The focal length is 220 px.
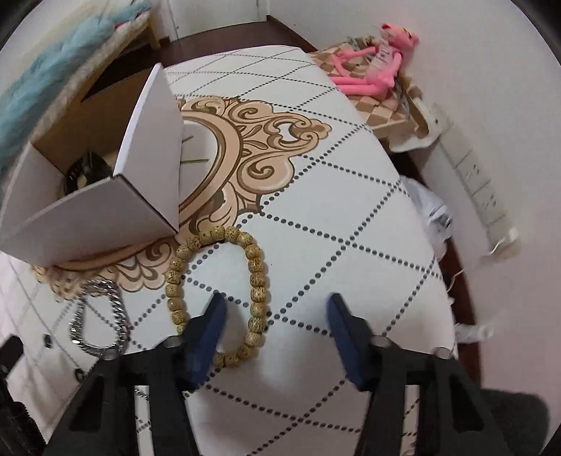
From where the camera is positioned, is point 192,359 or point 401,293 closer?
point 192,359

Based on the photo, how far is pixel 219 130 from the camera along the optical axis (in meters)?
0.181

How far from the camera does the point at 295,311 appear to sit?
0.124 metres

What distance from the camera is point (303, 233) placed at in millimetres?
143

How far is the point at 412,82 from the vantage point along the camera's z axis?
48.1 cm

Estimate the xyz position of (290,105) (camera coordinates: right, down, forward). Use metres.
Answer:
(0.010, -0.119, 0.195)

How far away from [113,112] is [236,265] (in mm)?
180

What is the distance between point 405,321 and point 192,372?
0.412 ft

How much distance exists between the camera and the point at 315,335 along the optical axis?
118mm

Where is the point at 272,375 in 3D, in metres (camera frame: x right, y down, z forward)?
(-0.004, 0.084, 0.108)

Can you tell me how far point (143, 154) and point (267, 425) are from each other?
0.170m

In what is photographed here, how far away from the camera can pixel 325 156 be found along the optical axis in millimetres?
169

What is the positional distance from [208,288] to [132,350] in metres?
0.074

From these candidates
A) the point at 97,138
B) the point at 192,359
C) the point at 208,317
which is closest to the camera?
the point at 192,359

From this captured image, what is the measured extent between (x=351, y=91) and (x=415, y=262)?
60.1cm

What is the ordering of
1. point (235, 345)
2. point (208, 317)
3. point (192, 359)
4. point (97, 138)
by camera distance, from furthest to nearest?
point (97, 138)
point (235, 345)
point (208, 317)
point (192, 359)

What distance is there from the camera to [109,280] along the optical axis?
128 mm

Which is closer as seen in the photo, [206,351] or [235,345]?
[206,351]

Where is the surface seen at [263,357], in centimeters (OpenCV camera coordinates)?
(-1.0, 7.4, 11.2)

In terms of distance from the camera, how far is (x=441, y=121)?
0.447 meters

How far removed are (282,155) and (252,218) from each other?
0.189 ft

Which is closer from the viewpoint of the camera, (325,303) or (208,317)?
(208,317)

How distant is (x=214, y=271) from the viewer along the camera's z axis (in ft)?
0.436
